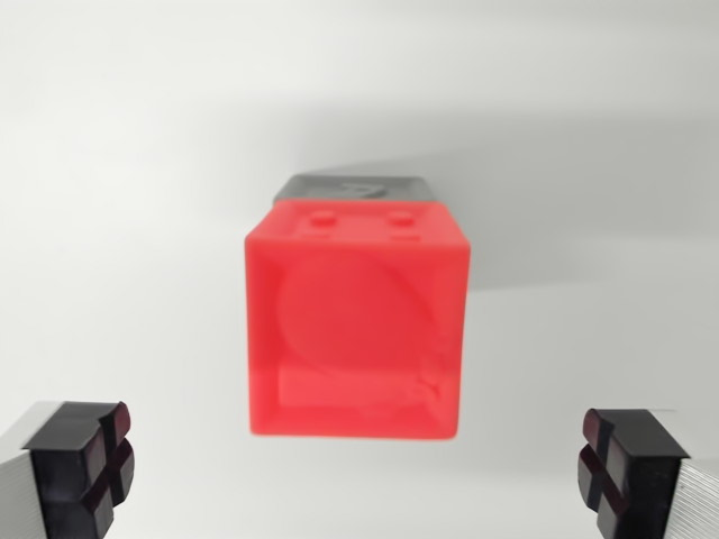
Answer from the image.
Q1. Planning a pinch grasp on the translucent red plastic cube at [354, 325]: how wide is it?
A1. ~54 millimeters

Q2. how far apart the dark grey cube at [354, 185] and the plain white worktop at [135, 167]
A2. ~91 millimeters

